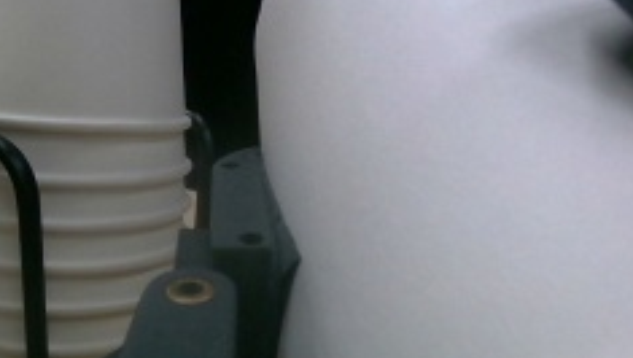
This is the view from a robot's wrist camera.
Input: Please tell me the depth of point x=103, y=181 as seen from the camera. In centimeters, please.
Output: roughly 17.4 centimeters
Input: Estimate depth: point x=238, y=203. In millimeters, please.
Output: roughly 92 millimeters
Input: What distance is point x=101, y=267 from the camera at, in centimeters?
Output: roughly 17.7 centimeters
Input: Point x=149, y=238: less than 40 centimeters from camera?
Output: yep
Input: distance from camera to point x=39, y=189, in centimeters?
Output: roughly 16.7 centimeters
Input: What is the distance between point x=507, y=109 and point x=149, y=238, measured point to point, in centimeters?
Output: roughly 14.6 centimeters
